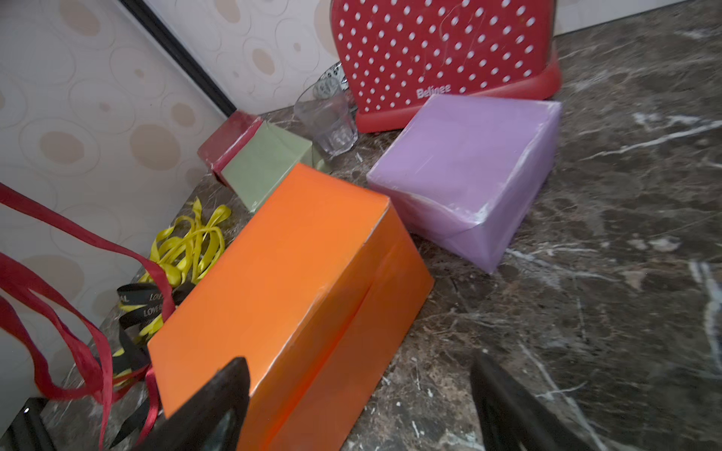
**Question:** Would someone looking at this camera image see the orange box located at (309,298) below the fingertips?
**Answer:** No

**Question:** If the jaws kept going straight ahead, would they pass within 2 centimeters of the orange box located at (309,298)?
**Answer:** No

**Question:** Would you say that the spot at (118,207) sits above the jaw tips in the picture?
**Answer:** Yes

